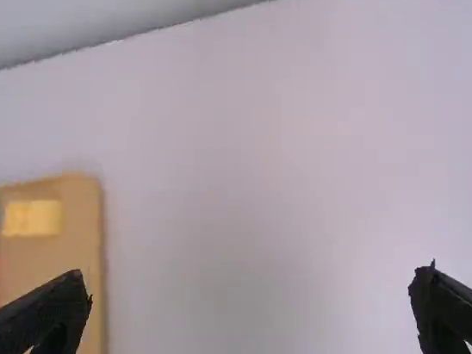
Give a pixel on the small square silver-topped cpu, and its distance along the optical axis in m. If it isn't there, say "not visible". not visible
